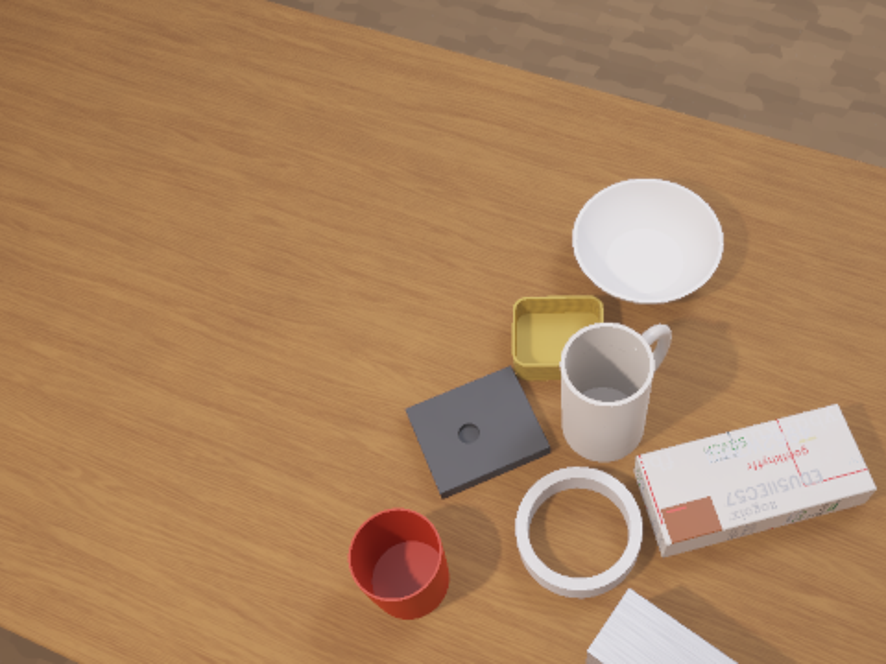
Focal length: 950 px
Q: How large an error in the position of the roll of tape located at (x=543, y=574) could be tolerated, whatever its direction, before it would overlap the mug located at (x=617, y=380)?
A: 1.5 centimetres
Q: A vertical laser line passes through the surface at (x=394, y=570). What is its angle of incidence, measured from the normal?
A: 0°
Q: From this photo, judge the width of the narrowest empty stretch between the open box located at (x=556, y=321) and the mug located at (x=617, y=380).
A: 0.7 centimetres
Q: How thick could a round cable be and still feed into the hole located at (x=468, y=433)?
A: 1.7 centimetres
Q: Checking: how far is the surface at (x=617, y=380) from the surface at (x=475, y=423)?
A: 11.8 centimetres
